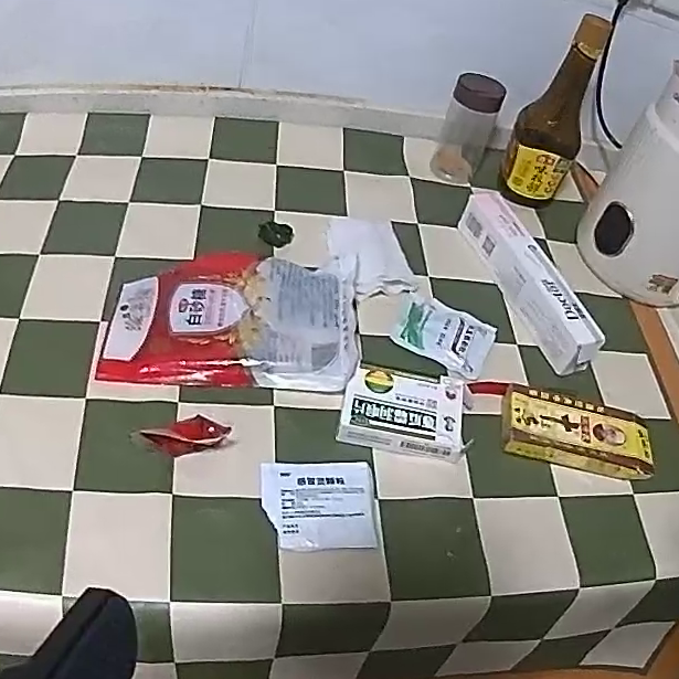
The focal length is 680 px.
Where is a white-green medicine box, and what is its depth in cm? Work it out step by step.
Location: (405, 416)
Edge pixels: (342, 400), (463, 420)
Apparent size = √((463 − 342)² + (420 − 400)²) = 123 px
Actual size ≈ 9.8 cm
Distance from the camera = focal length × actual size / apparent size = 680 × 9.8 / 123 = 54.2 cm
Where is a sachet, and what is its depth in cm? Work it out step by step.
Location: (444, 333)
Edge pixels: (400, 315), (486, 357)
Apparent size = √((486 − 400)² + (357 − 315)²) = 96 px
Actual size ≈ 8.7 cm
Distance from the camera = focal length × actual size / apparent size = 680 × 8.7 / 96 = 61.6 cm
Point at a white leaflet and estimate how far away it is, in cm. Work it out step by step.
Location: (325, 505)
Edge pixels: (263, 508), (377, 506)
Apparent size = √((377 − 263)² + (508 − 506)²) = 114 px
Actual size ≈ 8.4 cm
Distance from the camera = focal length × actual size / apparent size = 680 × 8.4 / 114 = 50.1 cm
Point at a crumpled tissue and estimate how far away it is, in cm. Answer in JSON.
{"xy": [372, 254], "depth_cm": 66.4}
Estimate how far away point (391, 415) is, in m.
0.53
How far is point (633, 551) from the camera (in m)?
0.54
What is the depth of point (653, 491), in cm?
58.7
